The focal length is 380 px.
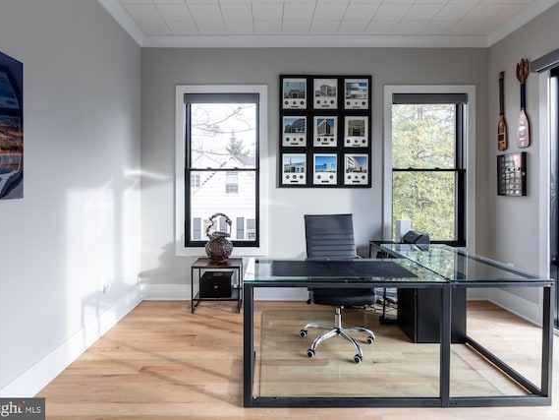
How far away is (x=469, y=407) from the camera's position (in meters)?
2.18

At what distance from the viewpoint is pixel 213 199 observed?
4441 millimetres

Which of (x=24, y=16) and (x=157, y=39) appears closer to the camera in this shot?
(x=24, y=16)

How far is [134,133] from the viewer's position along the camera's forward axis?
13.7 ft

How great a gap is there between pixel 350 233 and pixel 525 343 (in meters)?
1.69

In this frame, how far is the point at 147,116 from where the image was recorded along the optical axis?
14.3ft

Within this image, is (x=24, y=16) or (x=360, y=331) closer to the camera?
(x=24, y=16)

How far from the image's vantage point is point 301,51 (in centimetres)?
431

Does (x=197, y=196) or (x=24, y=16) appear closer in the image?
(x=24, y=16)

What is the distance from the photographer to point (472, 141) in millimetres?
4286

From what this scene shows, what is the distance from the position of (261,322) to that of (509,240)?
2.71 m

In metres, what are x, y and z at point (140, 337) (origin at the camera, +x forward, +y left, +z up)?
(3.29, 1.18, -1.09)

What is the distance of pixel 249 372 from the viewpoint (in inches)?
87.3

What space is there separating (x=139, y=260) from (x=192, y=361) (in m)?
1.91

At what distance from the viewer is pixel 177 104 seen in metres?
4.35

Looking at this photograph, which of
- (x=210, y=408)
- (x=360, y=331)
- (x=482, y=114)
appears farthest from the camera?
(x=482, y=114)

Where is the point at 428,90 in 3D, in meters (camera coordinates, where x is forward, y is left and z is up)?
(4.28, -1.69, 1.35)

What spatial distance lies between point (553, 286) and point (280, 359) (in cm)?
183

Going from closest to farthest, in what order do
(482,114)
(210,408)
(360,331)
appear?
(210,408) < (360,331) < (482,114)

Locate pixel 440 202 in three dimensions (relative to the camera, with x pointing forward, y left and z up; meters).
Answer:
(4.40, -1.88, 0.09)

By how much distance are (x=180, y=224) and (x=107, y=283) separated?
1.08 meters

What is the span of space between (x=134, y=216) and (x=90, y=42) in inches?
69.7

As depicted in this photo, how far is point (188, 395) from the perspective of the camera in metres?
2.34
